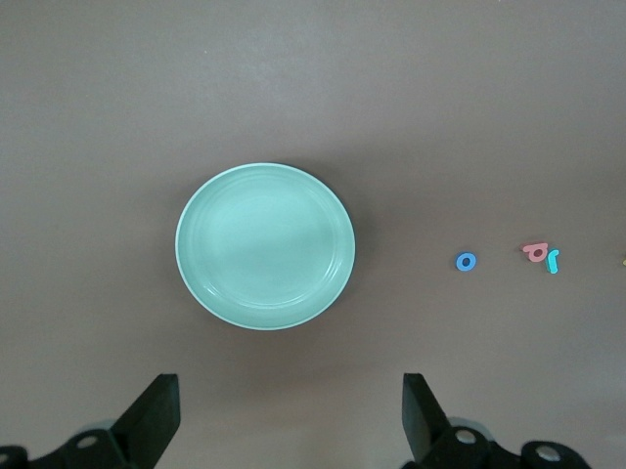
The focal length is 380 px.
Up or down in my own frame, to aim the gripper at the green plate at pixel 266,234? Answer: up
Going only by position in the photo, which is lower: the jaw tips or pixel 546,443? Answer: pixel 546,443
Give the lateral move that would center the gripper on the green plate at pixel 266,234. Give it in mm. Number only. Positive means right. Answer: -47
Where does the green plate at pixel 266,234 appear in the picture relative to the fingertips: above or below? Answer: above
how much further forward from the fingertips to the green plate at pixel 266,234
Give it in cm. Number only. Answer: 27.6
